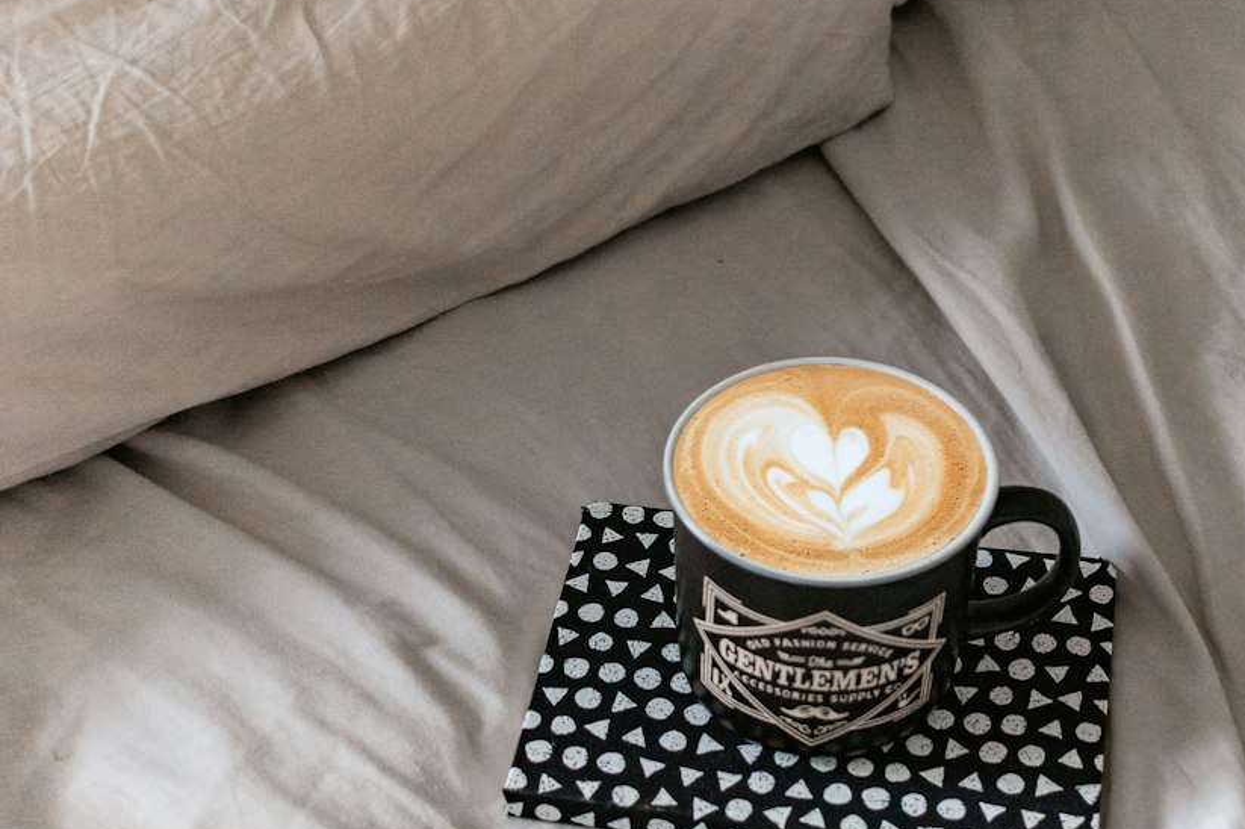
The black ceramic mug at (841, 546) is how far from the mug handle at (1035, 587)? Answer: I get 2.6 inches.
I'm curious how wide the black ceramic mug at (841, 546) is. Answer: The black ceramic mug at (841, 546): about 4.1 inches.
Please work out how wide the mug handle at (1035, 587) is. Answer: About 1.1 inches.
